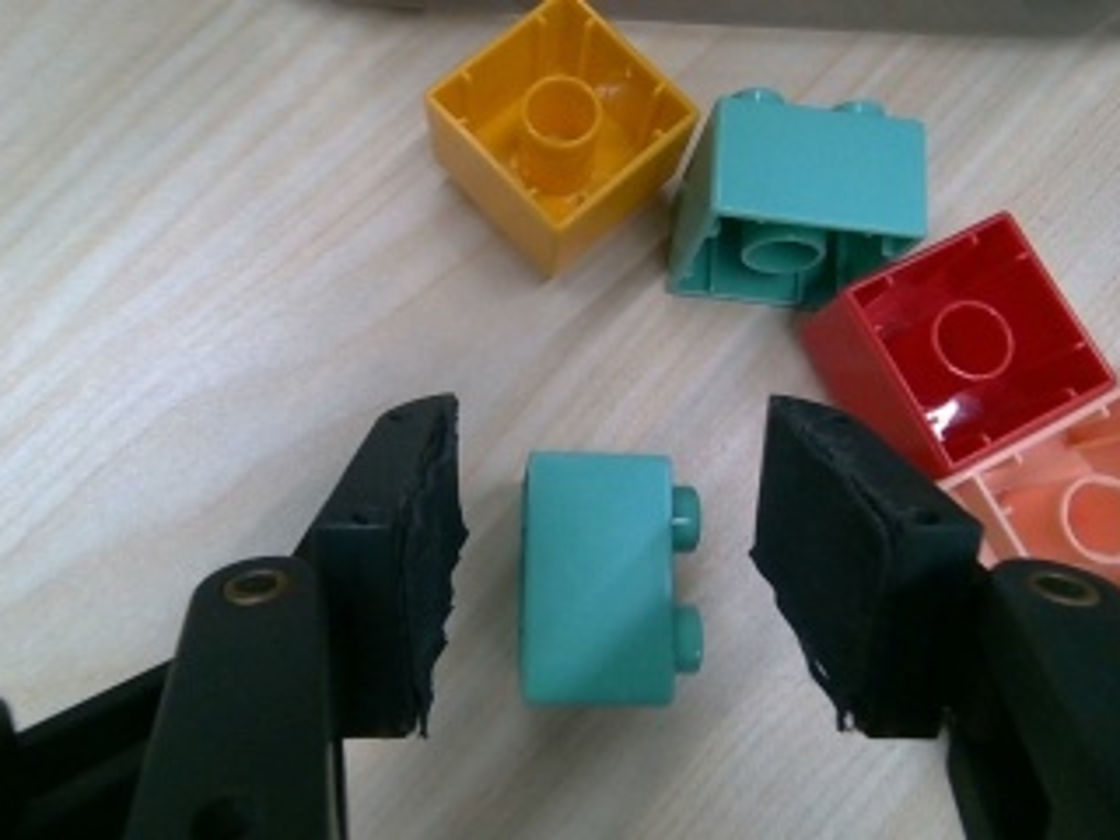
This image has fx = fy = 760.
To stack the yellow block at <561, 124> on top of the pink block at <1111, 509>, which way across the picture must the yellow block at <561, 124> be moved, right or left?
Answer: right
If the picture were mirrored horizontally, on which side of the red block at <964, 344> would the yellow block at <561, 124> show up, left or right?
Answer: right
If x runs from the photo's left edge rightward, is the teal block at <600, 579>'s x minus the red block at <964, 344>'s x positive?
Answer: no
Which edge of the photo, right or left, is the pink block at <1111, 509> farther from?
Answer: left
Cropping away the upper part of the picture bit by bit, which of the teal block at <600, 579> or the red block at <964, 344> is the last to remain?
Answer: the teal block
